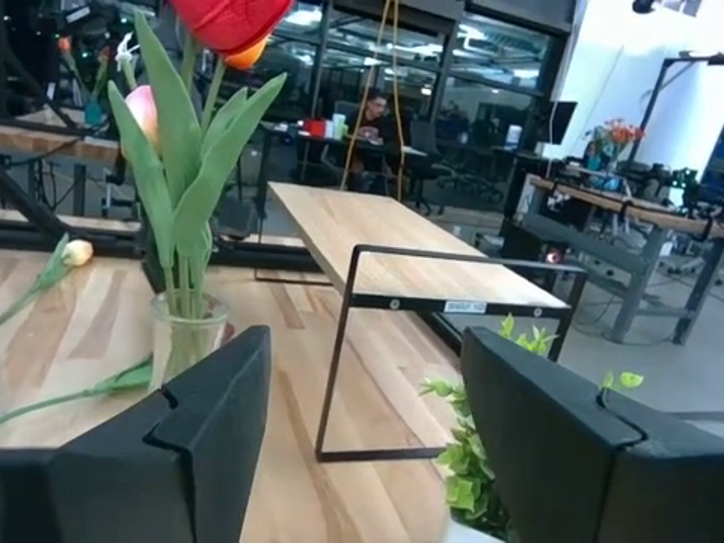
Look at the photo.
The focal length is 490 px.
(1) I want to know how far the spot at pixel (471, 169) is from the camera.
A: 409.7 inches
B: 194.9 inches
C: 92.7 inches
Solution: B
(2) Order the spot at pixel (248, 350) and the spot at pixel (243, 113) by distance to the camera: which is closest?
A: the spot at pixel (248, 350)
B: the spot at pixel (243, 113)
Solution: A
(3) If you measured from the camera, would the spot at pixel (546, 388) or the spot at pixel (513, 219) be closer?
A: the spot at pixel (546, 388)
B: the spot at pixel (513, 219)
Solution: A
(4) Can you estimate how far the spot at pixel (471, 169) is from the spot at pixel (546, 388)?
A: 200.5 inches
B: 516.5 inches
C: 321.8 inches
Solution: A
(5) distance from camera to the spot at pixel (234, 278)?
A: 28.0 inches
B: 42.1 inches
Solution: A
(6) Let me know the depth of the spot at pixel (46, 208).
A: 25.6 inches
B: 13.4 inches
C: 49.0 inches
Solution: A
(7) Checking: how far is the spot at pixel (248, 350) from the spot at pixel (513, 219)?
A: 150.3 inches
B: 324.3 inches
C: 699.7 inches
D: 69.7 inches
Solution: A
